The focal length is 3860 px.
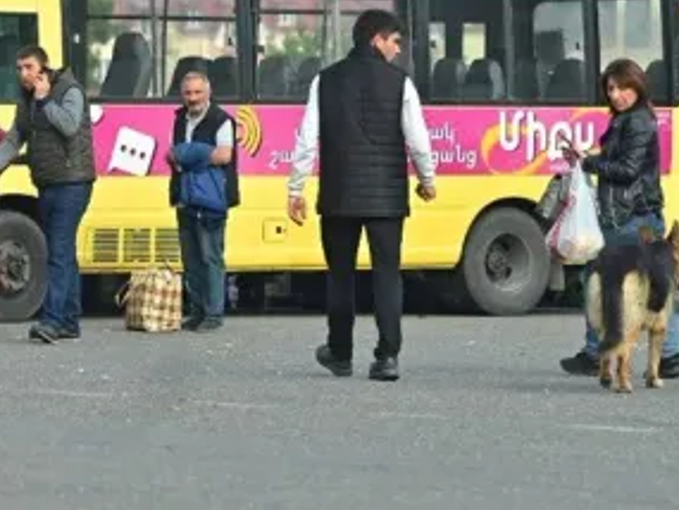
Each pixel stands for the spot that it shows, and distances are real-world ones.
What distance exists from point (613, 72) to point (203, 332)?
6.60 meters

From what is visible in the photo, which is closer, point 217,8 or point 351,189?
point 351,189

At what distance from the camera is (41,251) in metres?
26.3

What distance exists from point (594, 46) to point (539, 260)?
80.4 inches

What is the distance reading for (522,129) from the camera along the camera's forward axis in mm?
29253

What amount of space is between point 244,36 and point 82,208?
6470 millimetres

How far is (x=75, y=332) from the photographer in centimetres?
2283

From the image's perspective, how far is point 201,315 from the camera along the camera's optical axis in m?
24.9

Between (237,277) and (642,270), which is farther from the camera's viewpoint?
(237,277)

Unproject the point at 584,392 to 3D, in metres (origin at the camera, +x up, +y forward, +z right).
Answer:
(-0.63, 17.99, 1.14)

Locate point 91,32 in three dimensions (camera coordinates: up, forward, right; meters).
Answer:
(1.61, 27.82, -1.79)

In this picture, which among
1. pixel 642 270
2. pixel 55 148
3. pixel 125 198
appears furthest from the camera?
pixel 125 198

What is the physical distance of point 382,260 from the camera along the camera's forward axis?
18306mm

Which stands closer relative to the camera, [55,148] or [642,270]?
[642,270]

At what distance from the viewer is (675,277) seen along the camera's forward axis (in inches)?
728

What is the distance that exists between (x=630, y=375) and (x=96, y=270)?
961 centimetres

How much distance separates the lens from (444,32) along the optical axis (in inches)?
1160

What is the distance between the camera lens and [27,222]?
2634 centimetres

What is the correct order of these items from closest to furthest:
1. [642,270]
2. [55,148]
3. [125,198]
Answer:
[642,270]
[55,148]
[125,198]

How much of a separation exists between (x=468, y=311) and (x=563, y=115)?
1.70m

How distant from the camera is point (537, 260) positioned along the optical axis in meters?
28.9

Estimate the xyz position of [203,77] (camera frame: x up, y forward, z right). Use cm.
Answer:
(117, 2541, -89)

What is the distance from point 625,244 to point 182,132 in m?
7.28
